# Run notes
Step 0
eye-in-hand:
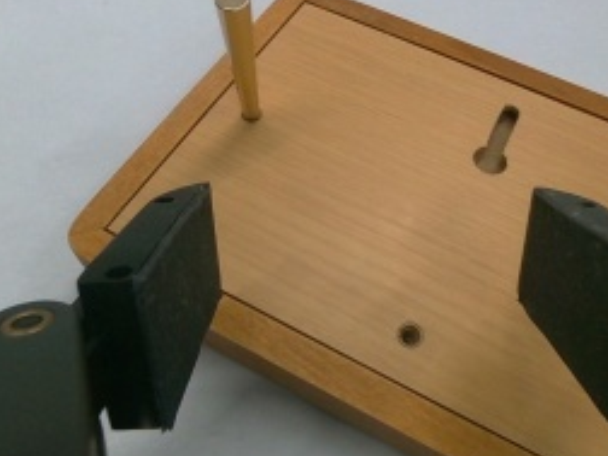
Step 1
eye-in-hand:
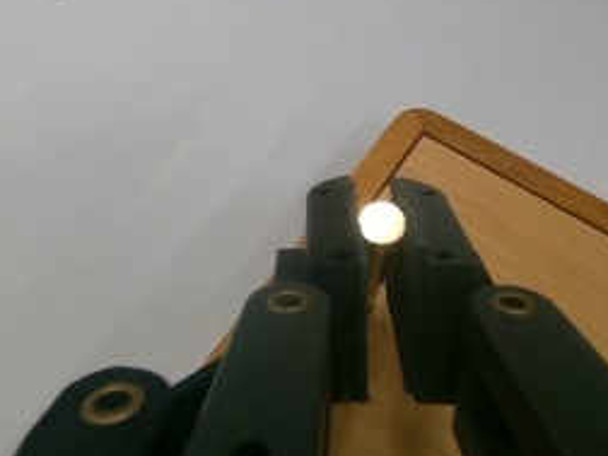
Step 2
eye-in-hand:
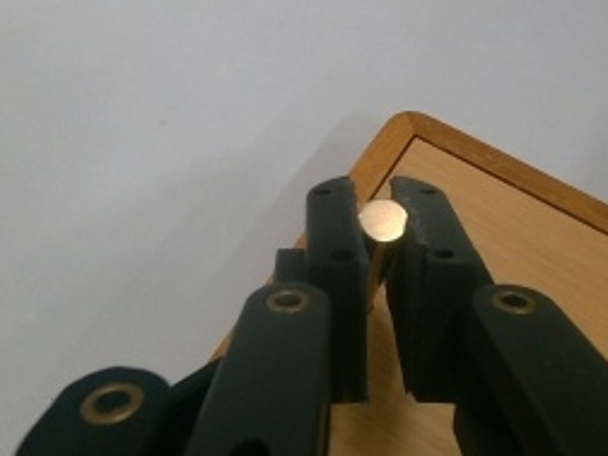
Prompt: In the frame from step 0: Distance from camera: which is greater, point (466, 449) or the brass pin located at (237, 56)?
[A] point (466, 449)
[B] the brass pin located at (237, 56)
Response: B

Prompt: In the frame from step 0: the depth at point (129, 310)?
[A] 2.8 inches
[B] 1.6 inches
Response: A

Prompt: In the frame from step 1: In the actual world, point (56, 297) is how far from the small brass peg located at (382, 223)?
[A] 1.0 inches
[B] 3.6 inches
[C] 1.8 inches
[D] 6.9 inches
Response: B

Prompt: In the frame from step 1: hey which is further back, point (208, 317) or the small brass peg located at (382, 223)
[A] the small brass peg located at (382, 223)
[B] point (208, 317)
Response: B

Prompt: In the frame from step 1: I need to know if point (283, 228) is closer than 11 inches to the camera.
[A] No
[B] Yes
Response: B

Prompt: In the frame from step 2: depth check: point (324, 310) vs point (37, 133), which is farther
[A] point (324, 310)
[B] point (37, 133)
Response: B

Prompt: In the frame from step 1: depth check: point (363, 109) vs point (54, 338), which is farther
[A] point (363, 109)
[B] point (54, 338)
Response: A

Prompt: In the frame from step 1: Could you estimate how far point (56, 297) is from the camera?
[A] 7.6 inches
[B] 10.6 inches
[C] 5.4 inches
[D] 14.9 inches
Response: C

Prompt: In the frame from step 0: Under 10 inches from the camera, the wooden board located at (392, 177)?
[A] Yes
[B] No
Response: A

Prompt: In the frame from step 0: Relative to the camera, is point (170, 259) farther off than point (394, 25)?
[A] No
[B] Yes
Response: A

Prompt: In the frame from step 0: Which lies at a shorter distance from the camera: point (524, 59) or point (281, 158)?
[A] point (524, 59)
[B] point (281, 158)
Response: B

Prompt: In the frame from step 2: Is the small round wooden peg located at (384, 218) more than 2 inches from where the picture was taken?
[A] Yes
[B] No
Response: A

